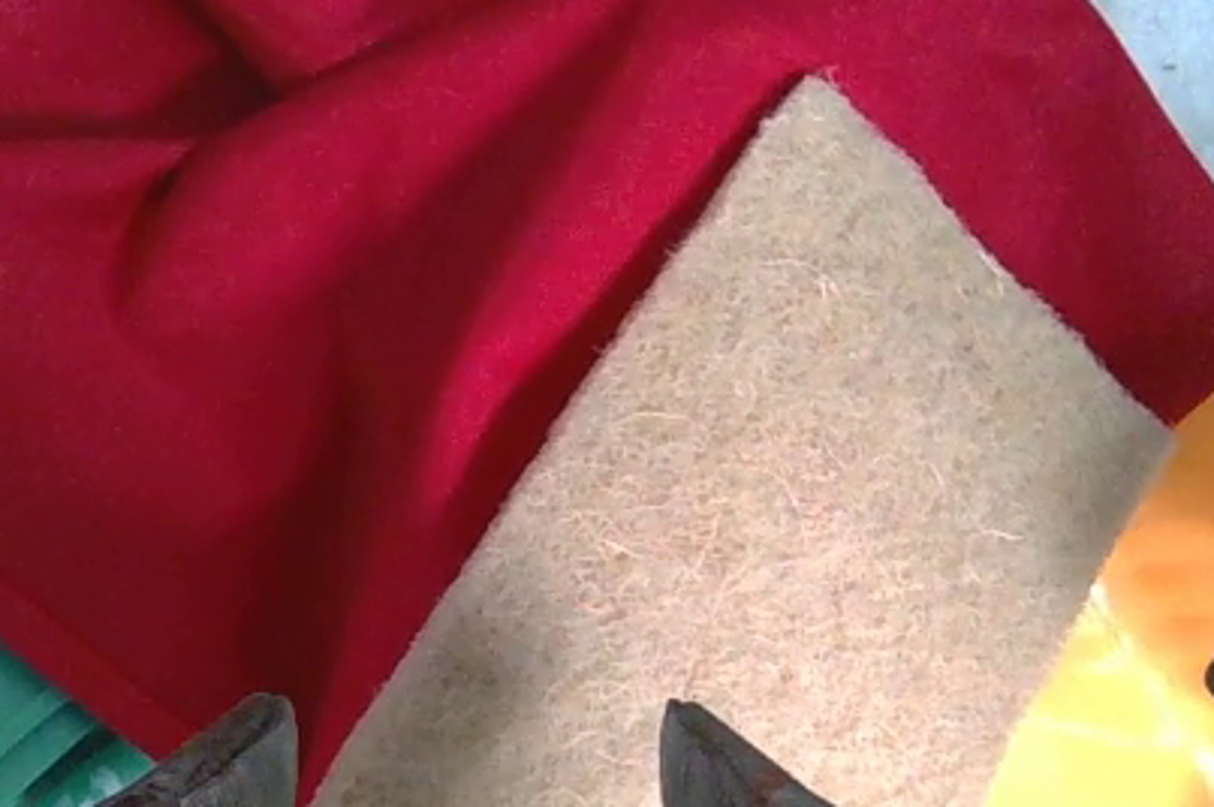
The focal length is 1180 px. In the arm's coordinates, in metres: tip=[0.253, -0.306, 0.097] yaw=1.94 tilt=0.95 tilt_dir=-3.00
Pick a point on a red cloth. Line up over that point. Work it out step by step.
Red cloth: pixel (149, 233)
Where the gripper would land: (410, 715)
Error right in the picture ≈ -0.034 m
Error up in the picture ≈ 0.081 m
Picture right, in the arm's axes = (cos(yaw), sin(yaw)) = (cos(1.94), sin(1.94)) = (-0.361, 0.933)
Picture up, in the arm's axes = (-sin(yaw), cos(yaw)) = (-0.933, -0.361)
Move = error right × picture right + error up × picture up = -0.034 × (-0.361, 0.933) + 0.081 × (-0.933, -0.361) = (-0.063, -0.061) m
Target = tip + move = (0.253, -0.306) + (-0.063, -0.061) = (0.190, -0.367) m
Distance to move = √((-0.063)² + (-0.061)²) = 0.088 m
Lined up before moving (within 0.02 m)? 0.088 ≥ 0.02, so no
